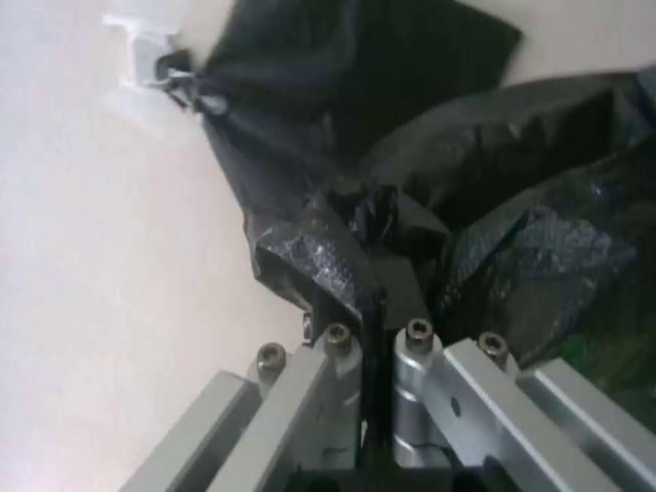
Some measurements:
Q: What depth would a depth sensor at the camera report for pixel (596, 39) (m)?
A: 0.368 m
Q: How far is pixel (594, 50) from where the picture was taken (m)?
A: 0.373 m
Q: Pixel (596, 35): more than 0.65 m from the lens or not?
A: no
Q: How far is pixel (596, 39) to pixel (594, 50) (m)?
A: 0.009 m
